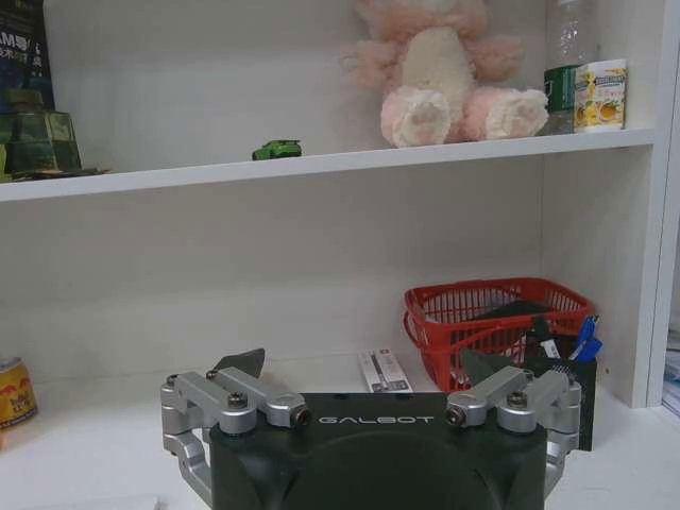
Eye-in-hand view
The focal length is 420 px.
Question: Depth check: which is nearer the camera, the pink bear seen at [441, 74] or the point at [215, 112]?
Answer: The pink bear seen at [441, 74]

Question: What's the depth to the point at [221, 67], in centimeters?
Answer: Around 63.8 centimeters

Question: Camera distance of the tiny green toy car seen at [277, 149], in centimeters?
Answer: Around 50.3 centimeters

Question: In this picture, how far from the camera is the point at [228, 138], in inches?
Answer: Around 26.1 inches

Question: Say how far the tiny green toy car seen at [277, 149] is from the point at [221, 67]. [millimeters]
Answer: Around 237 millimeters

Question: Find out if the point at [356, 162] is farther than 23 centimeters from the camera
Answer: Yes

